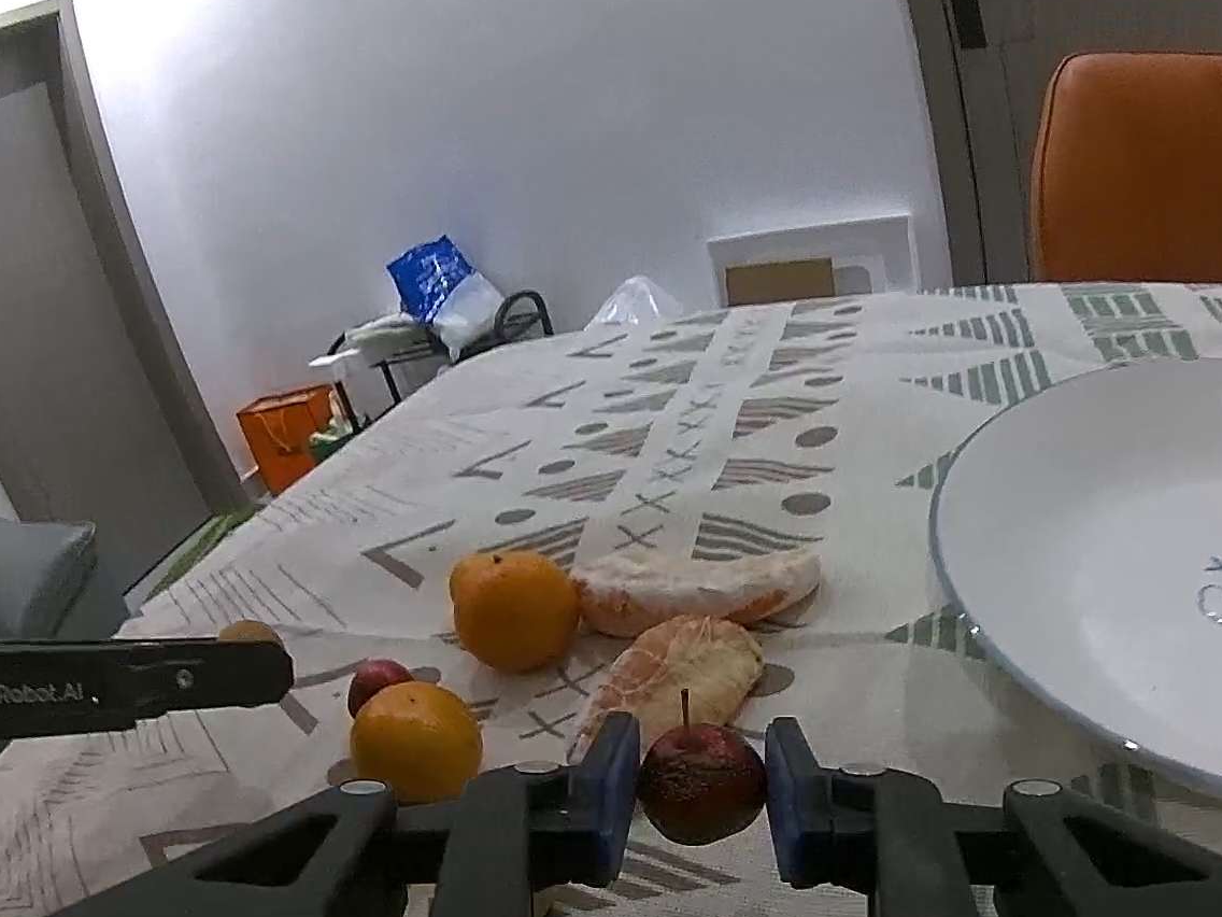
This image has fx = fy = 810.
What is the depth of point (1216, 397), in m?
0.249
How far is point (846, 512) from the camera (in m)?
0.295
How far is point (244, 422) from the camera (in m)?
2.353
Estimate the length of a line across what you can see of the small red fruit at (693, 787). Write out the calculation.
True size ≈ 2.0 cm
Opposite edges: (660, 831), (737, 733)
Size in the image = sqrt((737 - 660)^2 + (831 - 733)^2) = 125 px
